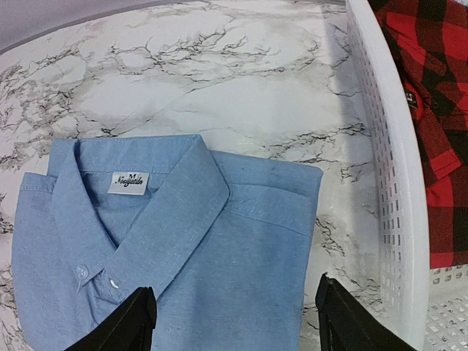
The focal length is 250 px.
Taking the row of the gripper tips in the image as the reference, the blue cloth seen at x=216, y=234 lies above it.
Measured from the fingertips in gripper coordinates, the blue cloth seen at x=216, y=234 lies 0.9 cm to the left, 2.6 cm down and 7.5 cm forward.
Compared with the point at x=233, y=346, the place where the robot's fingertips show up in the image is higher.
